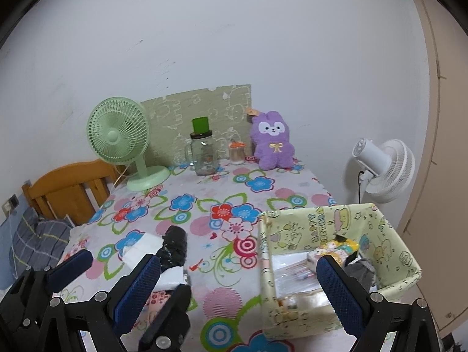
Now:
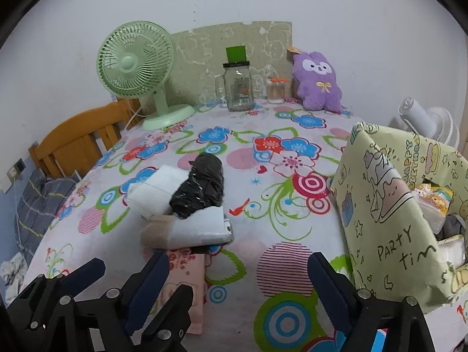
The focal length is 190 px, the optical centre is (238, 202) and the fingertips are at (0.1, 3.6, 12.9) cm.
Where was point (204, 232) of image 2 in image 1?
[172, 282]
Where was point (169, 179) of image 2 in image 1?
[149, 245]
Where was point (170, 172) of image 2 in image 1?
[150, 240]
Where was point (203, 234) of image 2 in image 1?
[171, 283]
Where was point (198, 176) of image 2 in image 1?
[168, 246]
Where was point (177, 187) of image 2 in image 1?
[155, 253]
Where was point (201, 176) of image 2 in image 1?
[170, 246]
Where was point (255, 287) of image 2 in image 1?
[202, 313]
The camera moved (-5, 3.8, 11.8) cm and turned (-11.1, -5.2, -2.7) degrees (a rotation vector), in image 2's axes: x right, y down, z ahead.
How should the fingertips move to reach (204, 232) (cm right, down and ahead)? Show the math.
Same point in image 1: (172, 282)
Lens distortion: too large to triangulate
Estimated depth: about 16.7 cm
Right of the camera = (x - centre x) * depth / focal length = (204 - 238) * 16.7 / 190 = -3.0 cm
Down from the camera = (y - centre y) * depth / focal length = (232 - 202) * 16.7 / 190 = 2.6 cm
Offset = (right, down, depth) - fingertips = (-3.0, 2.6, 16.7) - (0.1, 3.6, 12.9) = (-3.1, -1.0, 3.8) cm
Between the fingers? no
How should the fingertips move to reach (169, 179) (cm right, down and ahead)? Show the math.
Same point in image 1: (149, 245)
Lens distortion: too large to triangulate
Estimated depth: about 23.1 cm
Right of the camera: about -8.8 cm
Down from the camera: about -2.9 cm
Offset = (right, down, depth) - fingertips = (-8.8, -2.9, 23.1) - (0.1, 3.6, 12.9) = (-8.9, -6.5, 10.2) cm
Between the fingers? no
